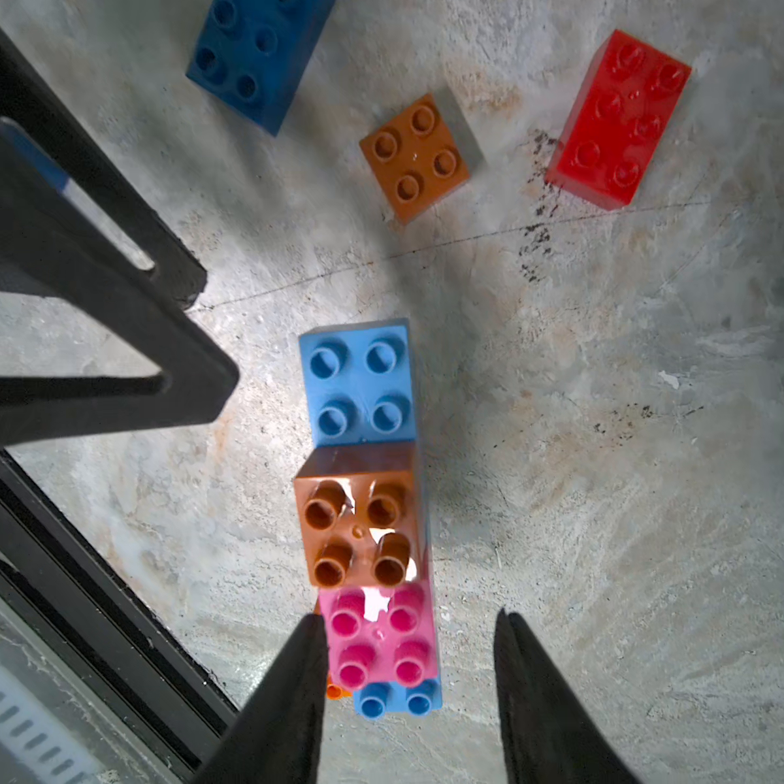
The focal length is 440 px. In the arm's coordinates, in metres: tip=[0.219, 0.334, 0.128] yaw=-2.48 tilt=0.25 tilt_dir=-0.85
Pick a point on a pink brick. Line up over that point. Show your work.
Pink brick: at (376, 645)
Spot straight below the gripper: (401, 578)
Gap right in the image ≈ -0.006 m
Gap up in the image ≈ -0.023 m
Image right, in the arm's axes = (cos(yaw), sin(yaw)) = (cos(-2.48), sin(-2.48)) = (-0.789, -0.614)
Image up, in the arm's axes = (-sin(yaw), cos(yaw)) = (0.614, -0.789)
Move = gap right * image right + gap up * image up = -0.006 * (-0.789, -0.614) + (-0.023) * (0.614, -0.789) = (-0.009, 0.022) m
New position = tip + move = (0.219, 0.334) + (-0.009, 0.022) = (0.210, 0.356) m
Length of the move = sqrt((-0.009)^2 + 0.022^2) = 0.024 m
Lined up before the move (within 0.02 m)? 0.024 >= 0.02, so no
